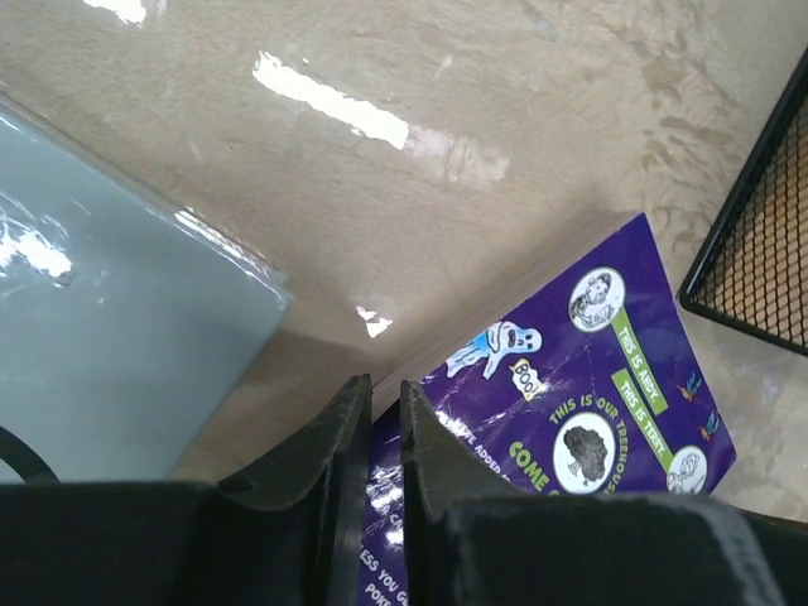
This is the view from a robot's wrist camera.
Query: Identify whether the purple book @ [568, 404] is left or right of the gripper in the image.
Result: Right
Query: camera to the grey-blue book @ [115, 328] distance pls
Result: 4.3 inches
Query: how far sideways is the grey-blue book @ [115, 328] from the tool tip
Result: Left by 2.3 inches
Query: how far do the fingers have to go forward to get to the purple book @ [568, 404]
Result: 0.3 inches
